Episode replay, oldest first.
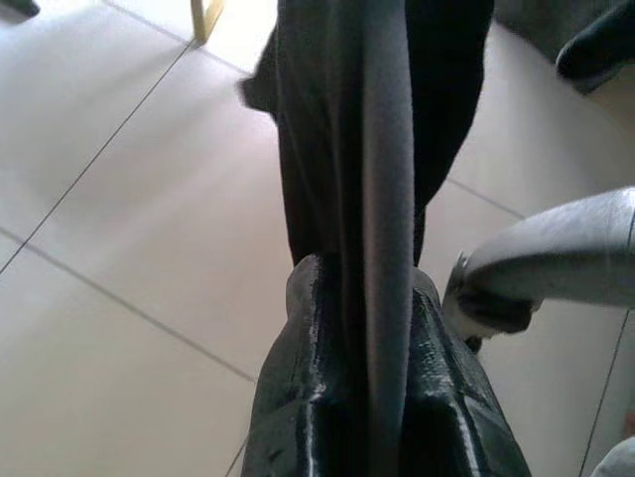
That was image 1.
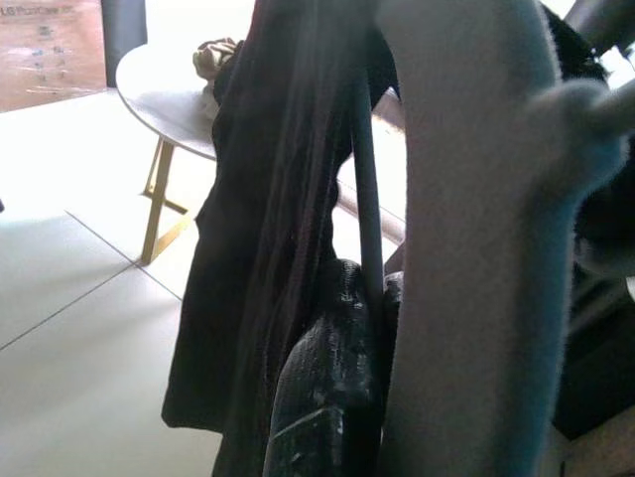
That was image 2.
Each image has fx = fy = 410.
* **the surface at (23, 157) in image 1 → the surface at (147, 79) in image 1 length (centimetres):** 30.1
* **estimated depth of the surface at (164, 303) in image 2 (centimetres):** 96.1
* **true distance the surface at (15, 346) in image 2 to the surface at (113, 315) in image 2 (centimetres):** 18.4
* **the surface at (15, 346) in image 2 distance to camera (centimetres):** 81.3
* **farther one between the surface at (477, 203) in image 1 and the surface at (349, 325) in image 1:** surface at (477, 203) in image 1
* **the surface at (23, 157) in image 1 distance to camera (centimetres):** 82.1
